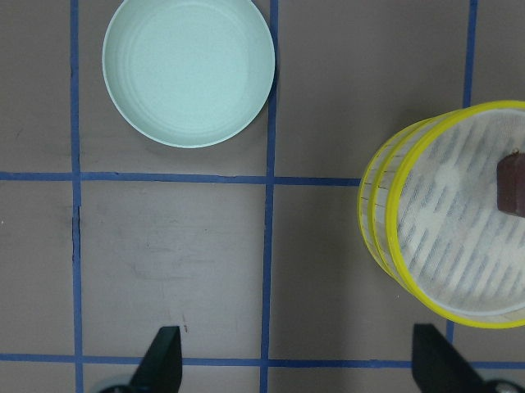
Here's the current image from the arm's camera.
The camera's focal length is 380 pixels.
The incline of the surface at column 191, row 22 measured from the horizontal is 2°.
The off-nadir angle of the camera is 5°.
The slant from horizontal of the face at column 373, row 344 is 0°.
